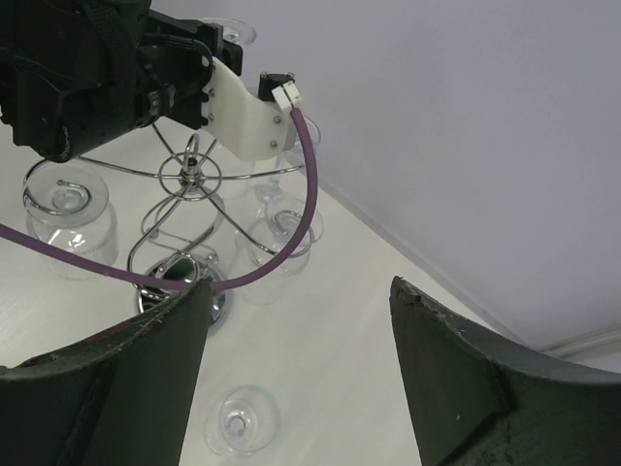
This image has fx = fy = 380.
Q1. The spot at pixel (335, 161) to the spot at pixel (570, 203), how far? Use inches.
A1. 16.5 inches

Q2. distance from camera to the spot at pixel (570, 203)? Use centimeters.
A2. 56.0 centimeters

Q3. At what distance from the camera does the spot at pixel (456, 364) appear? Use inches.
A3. 3.3 inches

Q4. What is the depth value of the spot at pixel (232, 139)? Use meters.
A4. 0.280 meters

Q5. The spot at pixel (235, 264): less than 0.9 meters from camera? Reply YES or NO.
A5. YES

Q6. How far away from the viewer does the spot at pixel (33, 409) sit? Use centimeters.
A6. 5.2 centimeters

